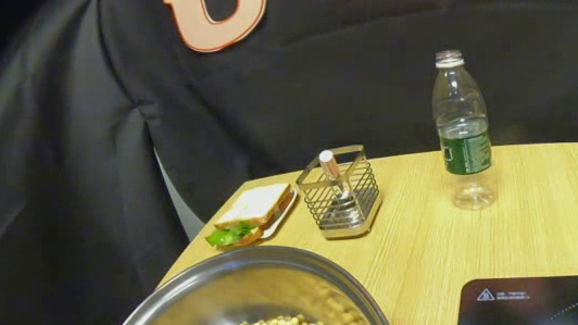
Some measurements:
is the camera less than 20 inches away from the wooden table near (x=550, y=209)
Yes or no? yes
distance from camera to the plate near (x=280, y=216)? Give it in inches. approximately 18.4 inches
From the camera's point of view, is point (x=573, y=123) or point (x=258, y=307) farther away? point (x=573, y=123)
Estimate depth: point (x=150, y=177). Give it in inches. approximately 35.8 inches
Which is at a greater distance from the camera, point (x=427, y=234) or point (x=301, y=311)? point (x=427, y=234)
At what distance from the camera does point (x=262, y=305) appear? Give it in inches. approximately 11.0 inches
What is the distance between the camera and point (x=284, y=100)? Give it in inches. approximately 28.4 inches
